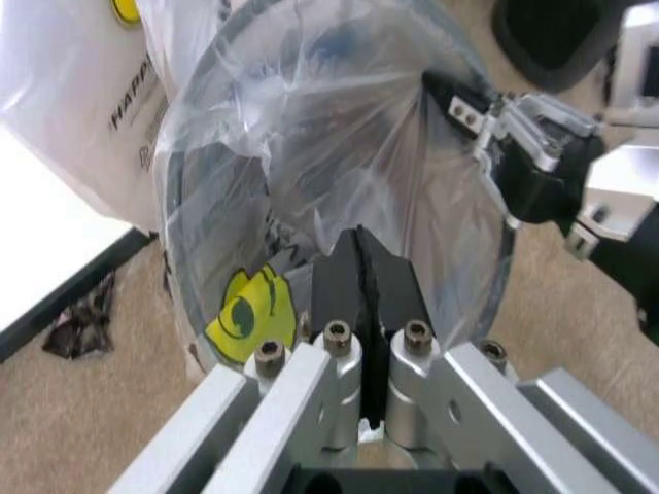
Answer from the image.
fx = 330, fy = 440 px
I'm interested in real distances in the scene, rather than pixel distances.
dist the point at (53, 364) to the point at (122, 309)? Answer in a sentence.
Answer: Taking depth into account, the point at (53, 364) and the point at (122, 309) are 117mm apart.
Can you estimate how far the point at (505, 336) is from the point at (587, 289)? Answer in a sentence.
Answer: Taking depth into account, the point at (587, 289) and the point at (505, 336) are 204mm apart.
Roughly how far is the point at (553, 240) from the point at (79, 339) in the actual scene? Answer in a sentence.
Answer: The distance of the point at (553, 240) from the point at (79, 339) is about 902mm.
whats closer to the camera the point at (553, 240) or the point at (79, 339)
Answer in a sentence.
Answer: When the point at (553, 240) and the point at (79, 339) are compared by distance to the camera, the closer is the point at (79, 339).
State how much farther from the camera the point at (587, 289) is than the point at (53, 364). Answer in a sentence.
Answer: In this image, the point at (587, 289) is behind the point at (53, 364) by roughly 124mm.
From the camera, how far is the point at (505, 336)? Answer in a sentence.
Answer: The point at (505, 336) lies at roughly 618mm from the camera.
